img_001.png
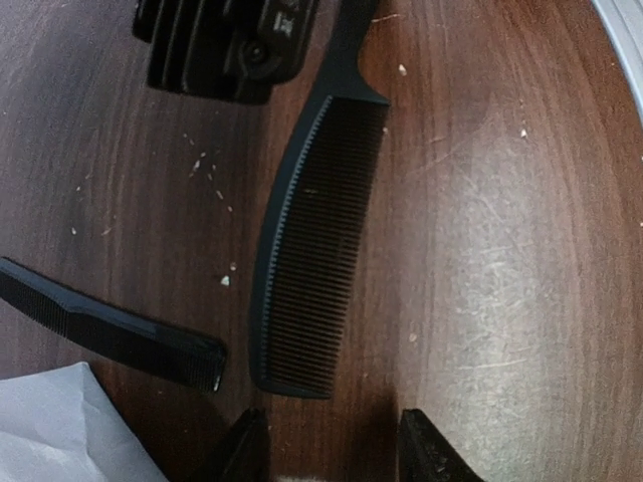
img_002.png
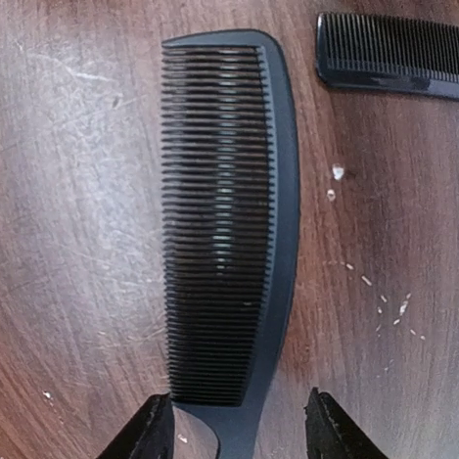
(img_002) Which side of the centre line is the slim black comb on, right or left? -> right
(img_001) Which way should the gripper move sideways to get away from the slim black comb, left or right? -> right
